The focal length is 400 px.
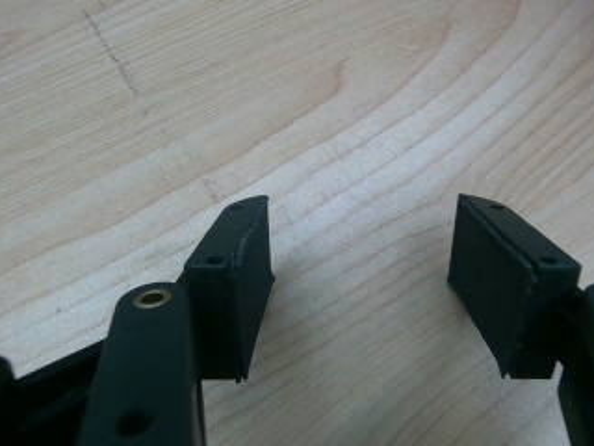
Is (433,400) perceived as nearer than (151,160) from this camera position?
Yes

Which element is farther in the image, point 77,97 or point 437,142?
point 77,97

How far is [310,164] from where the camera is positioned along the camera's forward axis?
131 mm

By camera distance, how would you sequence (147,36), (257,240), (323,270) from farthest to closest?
(147,36) > (323,270) > (257,240)

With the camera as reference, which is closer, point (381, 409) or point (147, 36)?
point (381, 409)

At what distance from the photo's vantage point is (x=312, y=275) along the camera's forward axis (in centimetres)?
11.3

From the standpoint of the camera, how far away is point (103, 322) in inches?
4.47

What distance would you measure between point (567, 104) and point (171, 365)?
0.148 m

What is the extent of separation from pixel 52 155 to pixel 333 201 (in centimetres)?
9.7

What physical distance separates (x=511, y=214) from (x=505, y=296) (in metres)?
0.019

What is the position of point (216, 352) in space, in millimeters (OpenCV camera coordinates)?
(-15, 24, 77)

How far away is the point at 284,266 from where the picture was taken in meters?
0.116

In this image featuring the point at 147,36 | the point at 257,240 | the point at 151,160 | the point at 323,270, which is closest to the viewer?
the point at 257,240

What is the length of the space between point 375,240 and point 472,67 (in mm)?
81

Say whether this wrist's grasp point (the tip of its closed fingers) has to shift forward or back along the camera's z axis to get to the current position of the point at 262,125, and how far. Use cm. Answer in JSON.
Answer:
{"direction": "forward", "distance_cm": 3.1}

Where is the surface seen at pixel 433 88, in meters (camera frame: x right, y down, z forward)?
(0.049, -0.049, 0.142)

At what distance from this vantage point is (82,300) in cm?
11.7

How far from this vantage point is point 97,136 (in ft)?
0.477

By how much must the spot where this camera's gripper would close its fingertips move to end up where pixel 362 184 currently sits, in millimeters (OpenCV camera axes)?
(2, -14, 15)

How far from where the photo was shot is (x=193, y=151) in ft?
0.454

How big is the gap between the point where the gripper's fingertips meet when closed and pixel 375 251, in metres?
0.008

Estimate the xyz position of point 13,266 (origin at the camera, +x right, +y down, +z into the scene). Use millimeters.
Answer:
(-82, 13, 124)

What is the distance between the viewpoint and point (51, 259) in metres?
0.124

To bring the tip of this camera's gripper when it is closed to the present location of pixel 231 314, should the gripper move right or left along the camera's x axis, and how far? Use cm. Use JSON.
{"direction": "left", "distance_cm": 3.1}

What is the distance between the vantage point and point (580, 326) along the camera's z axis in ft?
0.206

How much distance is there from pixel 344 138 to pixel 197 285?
0.266 feet
